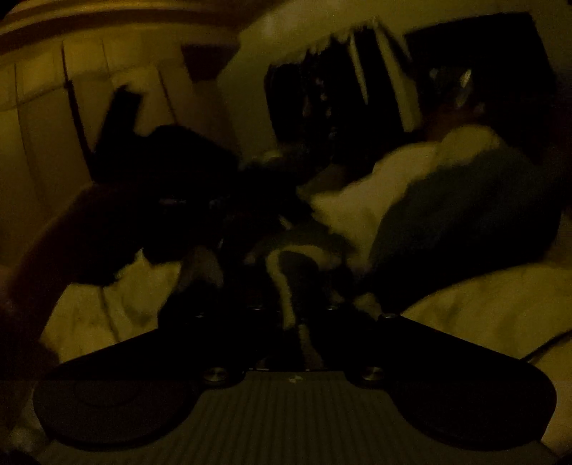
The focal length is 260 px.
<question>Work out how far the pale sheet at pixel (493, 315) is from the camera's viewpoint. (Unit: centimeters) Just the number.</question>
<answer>14.6</answer>
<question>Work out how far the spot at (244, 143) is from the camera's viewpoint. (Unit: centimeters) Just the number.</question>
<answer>280.9</answer>
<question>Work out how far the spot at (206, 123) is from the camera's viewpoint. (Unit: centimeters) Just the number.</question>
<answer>214.2</answer>
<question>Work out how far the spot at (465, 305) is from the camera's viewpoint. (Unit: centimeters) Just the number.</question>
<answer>17.1</answer>
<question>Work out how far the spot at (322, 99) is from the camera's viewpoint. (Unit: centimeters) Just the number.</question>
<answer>197.3</answer>
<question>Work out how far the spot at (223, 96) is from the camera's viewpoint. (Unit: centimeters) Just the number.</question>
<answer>278.0</answer>
